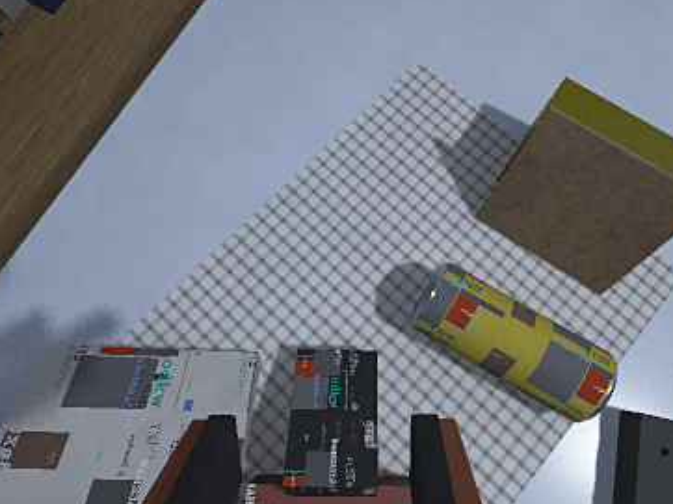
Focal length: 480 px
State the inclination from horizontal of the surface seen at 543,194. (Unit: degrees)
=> 63°.
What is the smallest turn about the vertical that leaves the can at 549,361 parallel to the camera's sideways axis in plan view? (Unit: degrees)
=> 31°.
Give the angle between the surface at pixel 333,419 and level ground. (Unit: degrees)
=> 24°.
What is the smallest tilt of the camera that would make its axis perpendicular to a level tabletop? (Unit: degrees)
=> 15°.
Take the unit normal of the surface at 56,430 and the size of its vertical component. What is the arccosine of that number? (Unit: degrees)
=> 22°.
